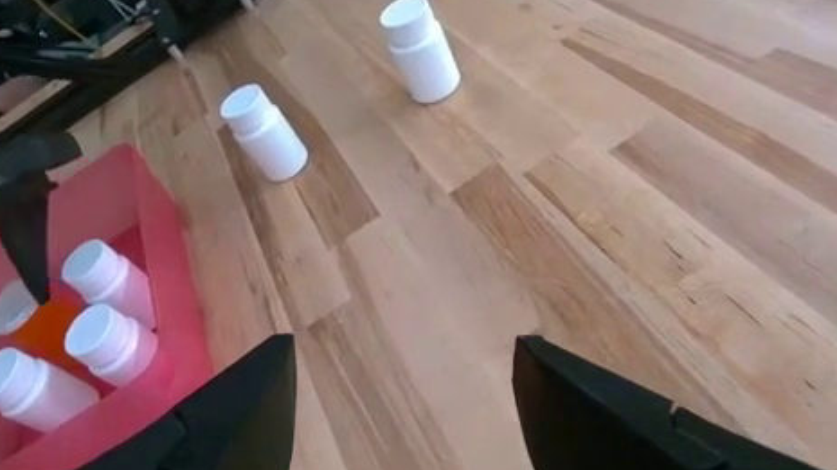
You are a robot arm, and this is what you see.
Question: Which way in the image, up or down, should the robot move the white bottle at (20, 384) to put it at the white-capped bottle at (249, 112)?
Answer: up

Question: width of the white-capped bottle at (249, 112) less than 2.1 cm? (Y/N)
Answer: N.

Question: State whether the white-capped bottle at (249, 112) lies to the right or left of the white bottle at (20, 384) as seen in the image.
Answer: right

